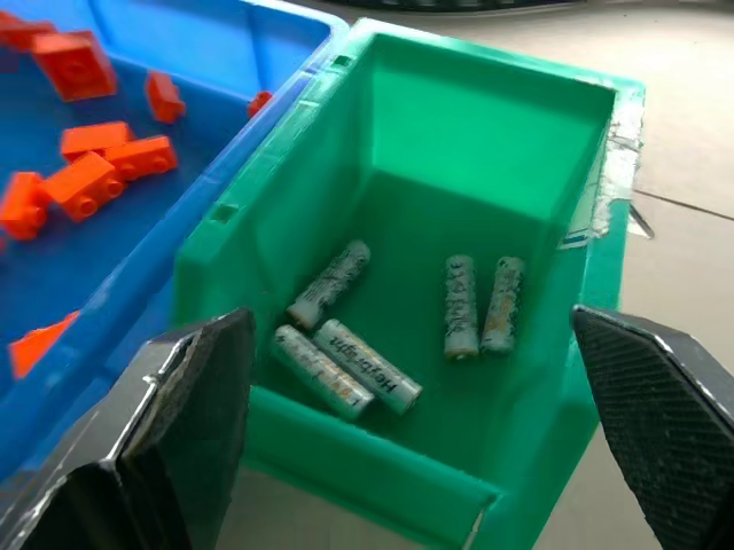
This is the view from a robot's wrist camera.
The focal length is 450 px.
Between point (543, 512) and point (256, 134), the lens is nearest to point (543, 512).
In this photo, of point (70, 107) and point (393, 238), the more distant one is point (70, 107).
The actual distance between point (569, 233) and point (256, 134) is close to 13.3 cm.
In this image, the depth of point (317, 288) is roughly 20.8 cm.
Point (569, 233) appears at a camera distance of 18.0 cm.
From point (543, 512) to point (393, 238) it is 14.9 cm.
Point (697, 213) has a depth from the camera of 24.0 cm.
